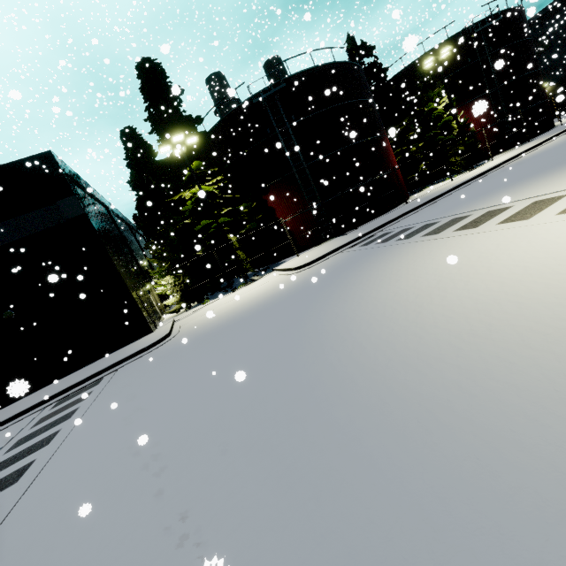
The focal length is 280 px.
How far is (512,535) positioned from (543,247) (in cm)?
556

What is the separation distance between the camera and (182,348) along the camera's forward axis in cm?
1064

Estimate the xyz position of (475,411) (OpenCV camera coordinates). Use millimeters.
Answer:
(1890, 1265, 2781)

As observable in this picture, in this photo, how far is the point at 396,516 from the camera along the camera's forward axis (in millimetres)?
2211

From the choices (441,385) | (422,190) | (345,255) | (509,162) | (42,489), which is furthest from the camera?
(422,190)

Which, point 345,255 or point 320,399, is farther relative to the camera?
point 345,255

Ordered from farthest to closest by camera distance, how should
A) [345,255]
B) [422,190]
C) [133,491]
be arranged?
[422,190] → [345,255] → [133,491]

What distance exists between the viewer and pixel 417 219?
1449 centimetres

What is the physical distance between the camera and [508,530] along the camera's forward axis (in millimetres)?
1858

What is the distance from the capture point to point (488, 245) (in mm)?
6789

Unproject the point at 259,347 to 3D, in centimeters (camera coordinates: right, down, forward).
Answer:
(-59, 162, 715)

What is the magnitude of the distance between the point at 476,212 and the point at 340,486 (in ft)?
36.8

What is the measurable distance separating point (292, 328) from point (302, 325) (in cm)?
28

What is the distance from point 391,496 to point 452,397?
1.28 meters

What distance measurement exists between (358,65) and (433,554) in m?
30.6

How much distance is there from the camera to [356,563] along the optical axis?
2.04m

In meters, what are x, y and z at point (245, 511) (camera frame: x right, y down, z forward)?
(-0.38, 2.30, 2.85)

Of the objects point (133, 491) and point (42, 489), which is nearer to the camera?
point (133, 491)

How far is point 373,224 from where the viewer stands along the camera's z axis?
2027cm

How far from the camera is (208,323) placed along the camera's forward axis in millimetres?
13180

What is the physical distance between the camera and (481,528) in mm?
1926

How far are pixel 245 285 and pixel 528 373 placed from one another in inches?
662

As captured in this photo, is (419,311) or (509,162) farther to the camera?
(509,162)
